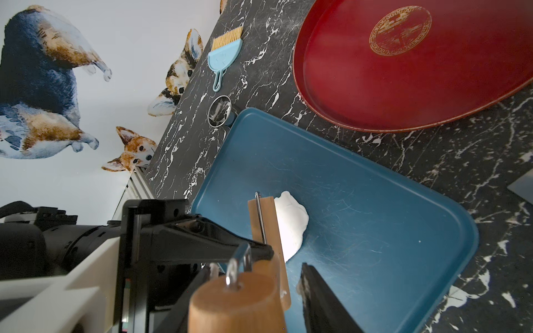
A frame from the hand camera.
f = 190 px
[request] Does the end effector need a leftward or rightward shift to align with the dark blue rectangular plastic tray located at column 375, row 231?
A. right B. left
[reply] A.
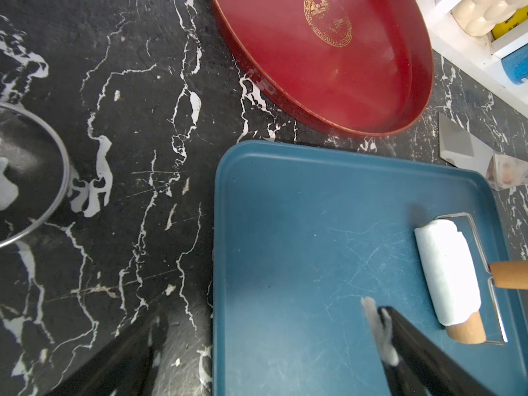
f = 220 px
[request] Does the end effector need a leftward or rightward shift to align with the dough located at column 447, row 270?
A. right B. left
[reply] A.
